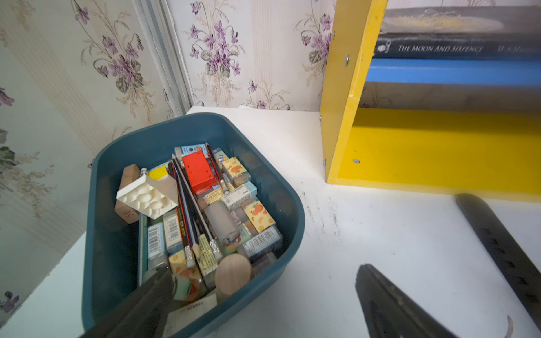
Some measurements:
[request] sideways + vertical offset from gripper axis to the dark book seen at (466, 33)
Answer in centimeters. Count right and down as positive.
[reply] [+18.0, -11.2]
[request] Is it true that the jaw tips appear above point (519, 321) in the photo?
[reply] yes
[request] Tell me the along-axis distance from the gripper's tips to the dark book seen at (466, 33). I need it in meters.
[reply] 0.141
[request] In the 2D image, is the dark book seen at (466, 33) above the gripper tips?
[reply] yes
